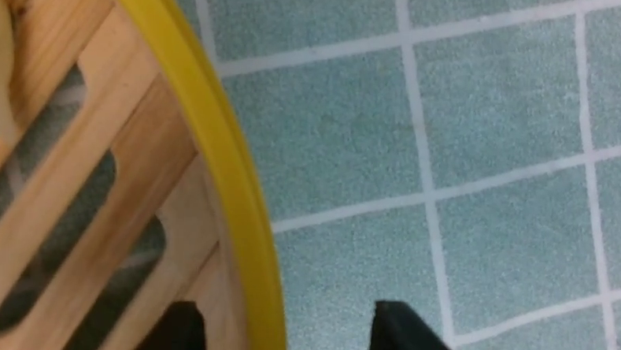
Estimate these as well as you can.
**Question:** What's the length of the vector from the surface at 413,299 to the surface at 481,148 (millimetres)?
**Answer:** ~41 millimetres

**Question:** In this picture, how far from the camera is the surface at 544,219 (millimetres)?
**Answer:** ~186 millimetres

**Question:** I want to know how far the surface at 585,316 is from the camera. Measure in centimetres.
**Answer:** ~19.3 centimetres

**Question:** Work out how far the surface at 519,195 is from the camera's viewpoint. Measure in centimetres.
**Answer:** ~18.3 centimetres

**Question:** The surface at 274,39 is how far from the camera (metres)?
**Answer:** ~0.162 metres

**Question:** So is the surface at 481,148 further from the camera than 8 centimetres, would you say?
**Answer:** yes

